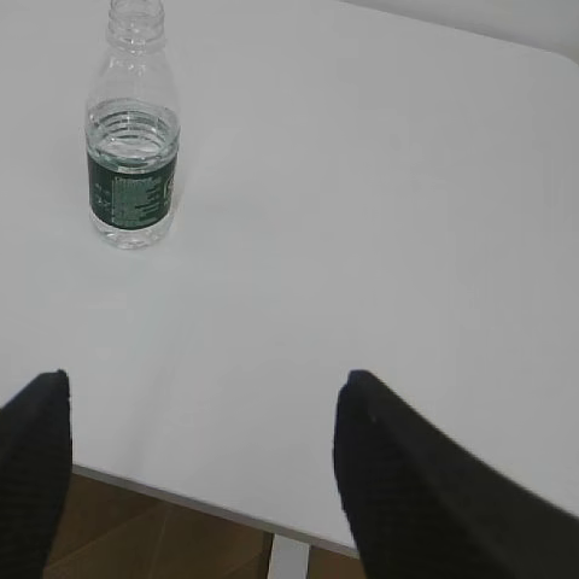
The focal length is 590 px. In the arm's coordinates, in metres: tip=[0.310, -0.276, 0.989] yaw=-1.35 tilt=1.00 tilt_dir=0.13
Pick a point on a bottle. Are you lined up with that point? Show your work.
Bottle: at (133, 138)
Where the gripper would land if lowered straight down: (136, 552)
Error right in the image: about -0.016 m
Error up in the image: about 0.217 m
Image right, in the arm's axes = (cos(yaw), sin(yaw)) = (cos(-1.35), sin(-1.35)) = (0.219, -0.976)
Image up, in the arm's axes = (-sin(yaw), cos(yaw)) = (0.976, 0.219)
Move = error right * image right + error up * image up = -0.016 * (0.219, -0.976) + 0.217 * (0.976, 0.219) = (0.208, 0.063) m
Target = tip + move = (0.310, -0.276) + (0.208, 0.063) = (0.518, -0.213) m
Length of the move = sqrt(0.208^2 + 0.063^2) = 0.217 m
Lined up (within 0.02 m)? 0.217 >= 0.02, so no
